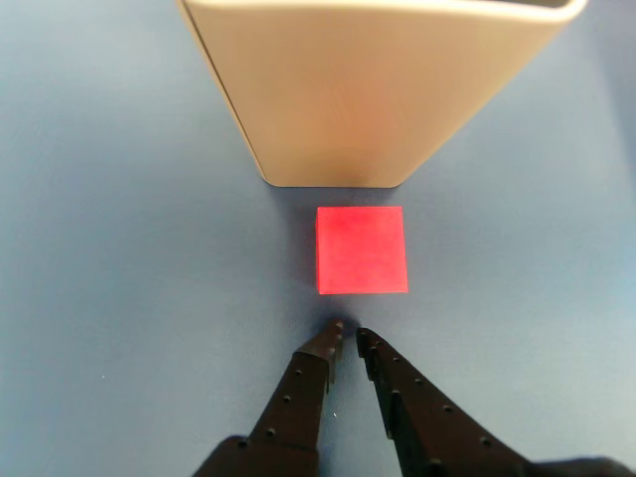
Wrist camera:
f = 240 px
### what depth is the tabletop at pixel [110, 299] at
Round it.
About 13 cm from the camera.

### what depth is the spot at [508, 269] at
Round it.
About 13 cm from the camera.

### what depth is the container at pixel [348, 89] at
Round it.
About 7 cm from the camera.

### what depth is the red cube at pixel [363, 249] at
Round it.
About 10 cm from the camera.

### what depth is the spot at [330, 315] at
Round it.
About 13 cm from the camera.

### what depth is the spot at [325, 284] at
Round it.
About 10 cm from the camera.

